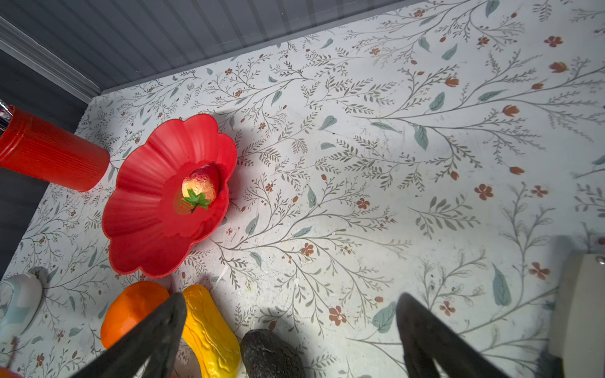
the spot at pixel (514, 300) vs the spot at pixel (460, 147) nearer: spot at pixel (514, 300)
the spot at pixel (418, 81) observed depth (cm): 30.8
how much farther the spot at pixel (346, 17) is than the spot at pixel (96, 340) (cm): 9.8
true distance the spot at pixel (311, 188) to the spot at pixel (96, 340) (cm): 40.4
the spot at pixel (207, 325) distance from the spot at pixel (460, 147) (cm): 36.2
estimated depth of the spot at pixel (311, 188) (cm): 30.4
